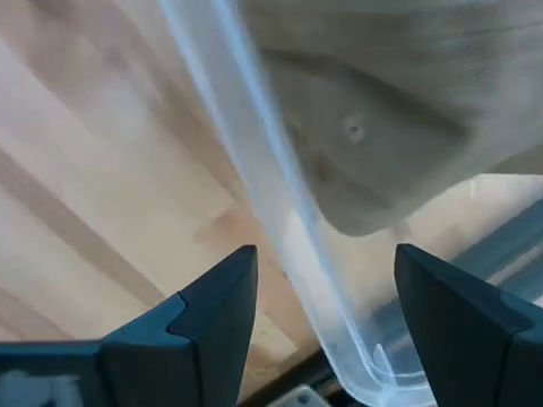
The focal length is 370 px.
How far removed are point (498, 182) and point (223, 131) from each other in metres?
0.218

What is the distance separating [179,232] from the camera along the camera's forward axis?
25.8 centimetres

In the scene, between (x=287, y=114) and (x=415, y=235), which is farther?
(x=415, y=235)

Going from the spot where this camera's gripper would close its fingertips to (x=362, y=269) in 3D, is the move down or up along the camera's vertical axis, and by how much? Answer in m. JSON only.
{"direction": "down", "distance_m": 0.035}

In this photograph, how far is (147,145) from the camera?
235 mm

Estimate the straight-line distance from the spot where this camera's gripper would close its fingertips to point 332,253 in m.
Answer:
0.178

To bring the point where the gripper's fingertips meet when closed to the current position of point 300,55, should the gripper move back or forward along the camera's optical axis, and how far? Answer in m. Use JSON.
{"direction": "forward", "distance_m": 0.109}

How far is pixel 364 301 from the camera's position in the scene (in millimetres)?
304

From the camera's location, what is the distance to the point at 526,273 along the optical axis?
315mm

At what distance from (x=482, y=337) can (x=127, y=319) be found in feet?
0.868

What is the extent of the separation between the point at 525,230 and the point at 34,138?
1.212 ft

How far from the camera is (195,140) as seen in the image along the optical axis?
0.778 feet

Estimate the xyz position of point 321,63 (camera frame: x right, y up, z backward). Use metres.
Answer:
(0.030, 0.083, -0.216)

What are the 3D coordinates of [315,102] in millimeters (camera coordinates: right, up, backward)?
(27, 62, -225)

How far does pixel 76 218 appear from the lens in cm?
24.5

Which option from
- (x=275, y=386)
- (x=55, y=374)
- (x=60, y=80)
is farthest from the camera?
(x=275, y=386)

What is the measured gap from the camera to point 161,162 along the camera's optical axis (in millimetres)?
239

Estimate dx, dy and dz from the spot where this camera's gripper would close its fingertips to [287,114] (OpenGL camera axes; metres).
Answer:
(-0.008, 0.075, -0.125)

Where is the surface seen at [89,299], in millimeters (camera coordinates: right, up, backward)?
(-127, -67, -267)

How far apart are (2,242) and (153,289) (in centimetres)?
9.7

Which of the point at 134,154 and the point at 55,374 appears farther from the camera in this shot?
the point at 134,154

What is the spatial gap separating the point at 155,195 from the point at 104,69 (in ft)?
0.261

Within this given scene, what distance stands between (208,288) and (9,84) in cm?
20.5

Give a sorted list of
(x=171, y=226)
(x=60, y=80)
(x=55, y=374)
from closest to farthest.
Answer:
(x=55, y=374) < (x=60, y=80) < (x=171, y=226)

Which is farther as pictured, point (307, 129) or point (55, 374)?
point (307, 129)

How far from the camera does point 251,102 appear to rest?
23.0 centimetres

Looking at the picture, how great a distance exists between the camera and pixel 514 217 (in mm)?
293
